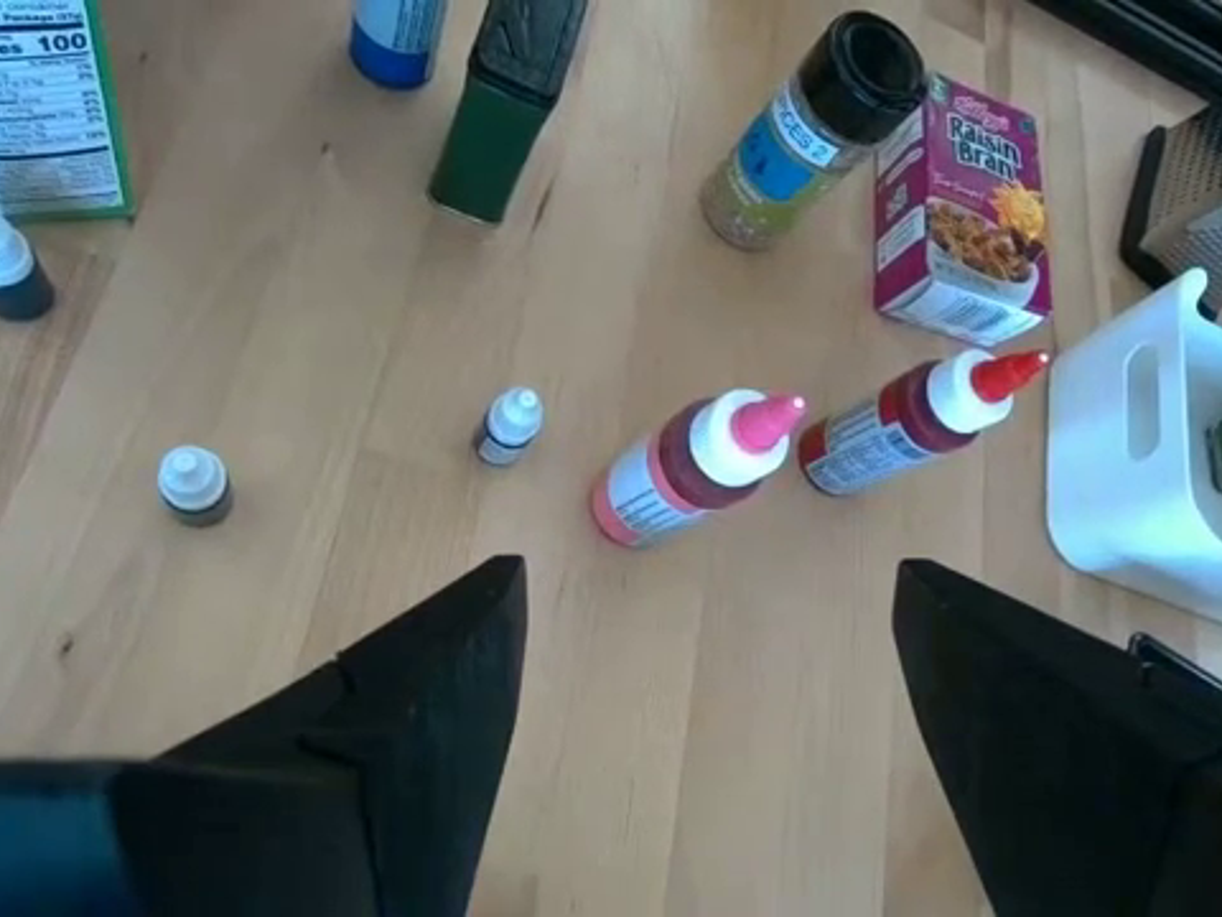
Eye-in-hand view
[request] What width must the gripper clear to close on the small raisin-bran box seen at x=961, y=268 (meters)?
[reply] It's about 0.082 meters across.
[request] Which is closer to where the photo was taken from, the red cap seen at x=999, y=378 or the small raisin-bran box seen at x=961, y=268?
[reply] The red cap, by the look of it.
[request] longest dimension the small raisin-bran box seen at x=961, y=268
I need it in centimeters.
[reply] 13.0 centimeters, roughly.
